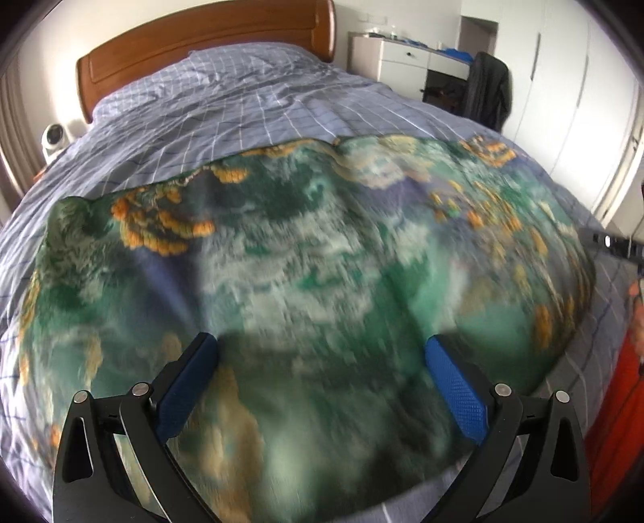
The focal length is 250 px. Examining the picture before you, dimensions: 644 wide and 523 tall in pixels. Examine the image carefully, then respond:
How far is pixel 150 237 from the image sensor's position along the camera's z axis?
13.9 cm

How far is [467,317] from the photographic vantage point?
106 millimetres

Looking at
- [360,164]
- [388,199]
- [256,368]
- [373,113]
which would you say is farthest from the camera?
[373,113]

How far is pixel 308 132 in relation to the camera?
395 millimetres

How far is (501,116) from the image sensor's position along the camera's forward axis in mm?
1298

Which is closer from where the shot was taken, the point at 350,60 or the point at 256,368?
the point at 256,368

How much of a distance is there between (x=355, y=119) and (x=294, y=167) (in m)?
0.36

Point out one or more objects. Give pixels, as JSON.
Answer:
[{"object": "wooden headboard", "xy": [201, 44]}]

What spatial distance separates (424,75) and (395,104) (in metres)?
1.26

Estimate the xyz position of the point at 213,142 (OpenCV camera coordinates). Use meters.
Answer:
(-0.191, -0.225, 0.377)

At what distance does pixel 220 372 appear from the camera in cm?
9.7

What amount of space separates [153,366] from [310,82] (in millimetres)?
964

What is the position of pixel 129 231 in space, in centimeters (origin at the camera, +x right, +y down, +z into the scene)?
(-13.8, -2.7, 14.1)

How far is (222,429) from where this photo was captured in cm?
8.1

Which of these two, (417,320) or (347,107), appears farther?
(347,107)

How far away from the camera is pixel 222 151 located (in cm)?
35.4

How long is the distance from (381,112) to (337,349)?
0.56 meters

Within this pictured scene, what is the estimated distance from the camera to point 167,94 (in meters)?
0.81
